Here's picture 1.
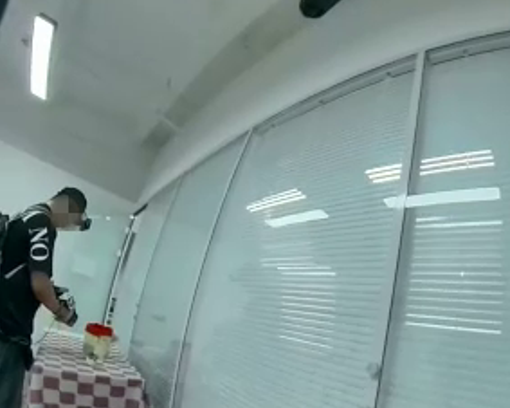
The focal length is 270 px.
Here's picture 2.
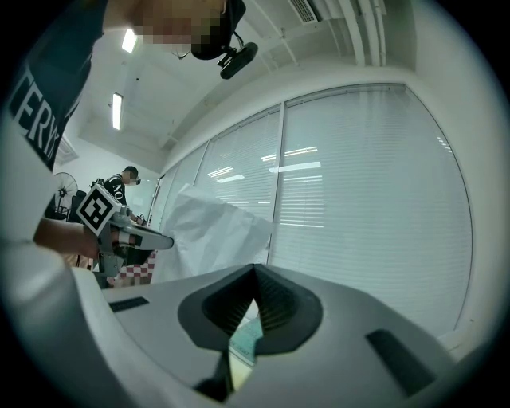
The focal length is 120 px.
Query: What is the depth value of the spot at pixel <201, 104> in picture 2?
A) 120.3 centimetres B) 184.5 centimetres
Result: B) 184.5 centimetres
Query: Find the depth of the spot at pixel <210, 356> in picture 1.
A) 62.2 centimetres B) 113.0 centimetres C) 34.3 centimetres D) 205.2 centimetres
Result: B) 113.0 centimetres
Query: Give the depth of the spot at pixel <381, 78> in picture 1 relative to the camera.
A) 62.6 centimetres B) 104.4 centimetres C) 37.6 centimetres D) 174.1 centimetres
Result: B) 104.4 centimetres
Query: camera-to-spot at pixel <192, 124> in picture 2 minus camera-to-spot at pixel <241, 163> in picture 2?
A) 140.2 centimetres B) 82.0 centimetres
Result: A) 140.2 centimetres
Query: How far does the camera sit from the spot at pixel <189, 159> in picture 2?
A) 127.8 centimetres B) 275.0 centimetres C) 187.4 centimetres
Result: C) 187.4 centimetres
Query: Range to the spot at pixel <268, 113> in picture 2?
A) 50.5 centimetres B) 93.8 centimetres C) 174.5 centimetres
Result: B) 93.8 centimetres
